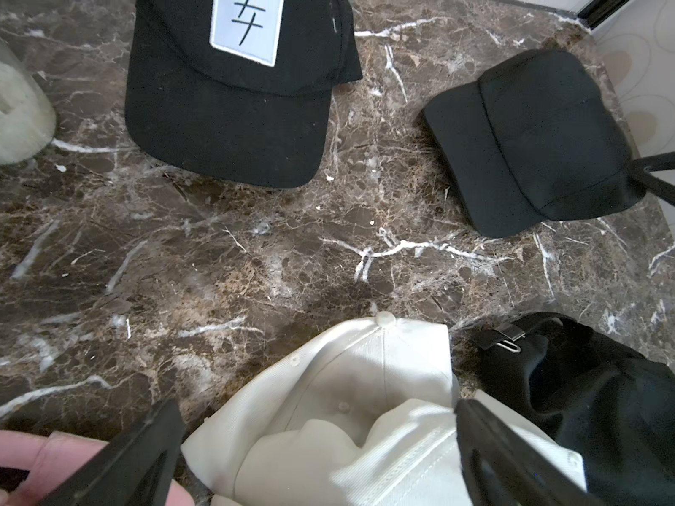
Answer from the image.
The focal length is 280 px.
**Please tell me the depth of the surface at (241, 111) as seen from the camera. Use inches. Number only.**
8.4

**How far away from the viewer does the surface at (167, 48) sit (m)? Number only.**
0.207

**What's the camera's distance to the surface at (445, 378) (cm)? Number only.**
20.1

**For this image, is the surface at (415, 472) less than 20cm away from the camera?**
yes

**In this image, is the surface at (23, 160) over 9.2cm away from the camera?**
yes

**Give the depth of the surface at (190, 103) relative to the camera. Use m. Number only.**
0.206

